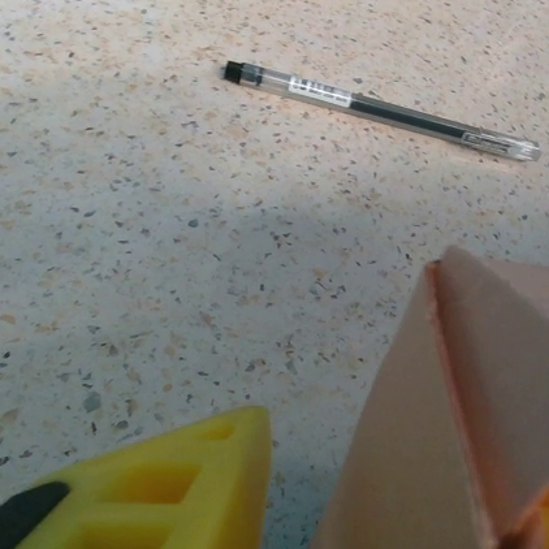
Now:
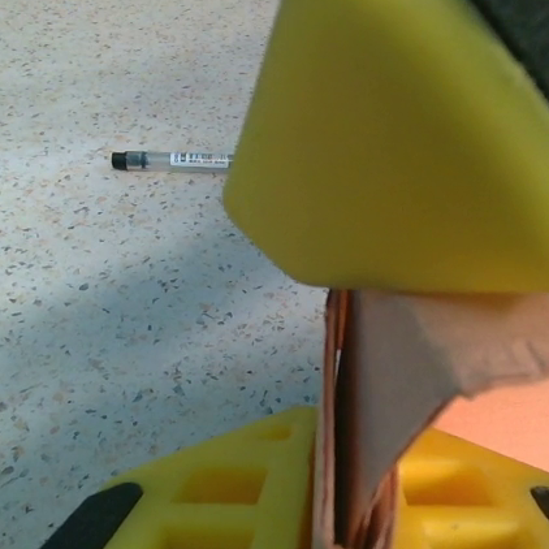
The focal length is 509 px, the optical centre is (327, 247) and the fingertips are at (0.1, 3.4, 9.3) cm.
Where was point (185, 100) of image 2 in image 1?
[300, 4]
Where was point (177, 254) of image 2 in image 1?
[290, 203]
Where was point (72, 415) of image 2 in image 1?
[184, 375]
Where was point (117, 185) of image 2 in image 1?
[227, 100]
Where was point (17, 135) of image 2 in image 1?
[116, 8]
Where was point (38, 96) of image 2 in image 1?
out of view
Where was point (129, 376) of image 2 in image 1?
[241, 341]
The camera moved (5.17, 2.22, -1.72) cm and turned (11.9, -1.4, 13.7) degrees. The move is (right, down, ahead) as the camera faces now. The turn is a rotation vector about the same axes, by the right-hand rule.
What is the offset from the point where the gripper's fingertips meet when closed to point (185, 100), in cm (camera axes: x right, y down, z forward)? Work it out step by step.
Match in image 1: (300, 4)
Lens distortion: small
Corrected for the turn = (300, 4) rotated by (-11.9, 1.4, -13.7) degrees = (273, 134)
Shift in x = 273 - 185 = 88 px
Pixels from centre = 273 - 327 = -54 px
Depth = (focal length * move right - pixels from centre * move ahead) / shift = (509 * 5.17 - (-54) * (-1.72)) / 88 = (2631.53 - 92.88) / 88 = 2538.65 / 88 = 28.8 cm
Right of the camera = (x - centre x) * depth / focal length = (185 - 327) * 28.8 / 509 = -8.0 cm
Down from the camera = (y - centre y) * depth / focal length = (100 - 247) * 28.8 / 509 = -8.3 cm
Offset = (right, down, depth) - fingertips = (-8.0, -8.3, 28.8) - (0.1, 3.4, 9.3) = (-8.1, -11.7, 19.5) cm
If I closed now, would that point be between the fingertips? no
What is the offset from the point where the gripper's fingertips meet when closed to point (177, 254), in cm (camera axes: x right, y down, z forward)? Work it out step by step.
Match in image 1: (290, 203)
Lens distortion: small
Corrected for the turn = (290, 203) rotated by (-11.9, 1.4, -13.7) degrees = (306, 317)
Shift in x = 306 - 177 = 129 px
Pixels from centre = 306 - 327 = -21 px
Depth = (focal length * move right - pixels from centre * move ahead) / shift = (509 * 5.17 - (-21) * (-1.72)) / 129 = (2631.53 - 36.12) / 129 = 2595.41 / 129 = 20.1 cm
Right of the camera = (x - centre x) * depth / focal length = (177 - 327) * 20.1 / 509 = -5.9 cm
Down from the camera = (y - centre y) * depth / focal length = (254 - 247) * 20.1 / 509 = 0.3 cm
Offset = (right, down, depth) - fingertips = (-5.9, 0.3, 20.1) - (0.1, 3.4, 9.3) = (-6.0, -3.1, 10.8) cm
If I closed now, would that point be between the fingertips? no
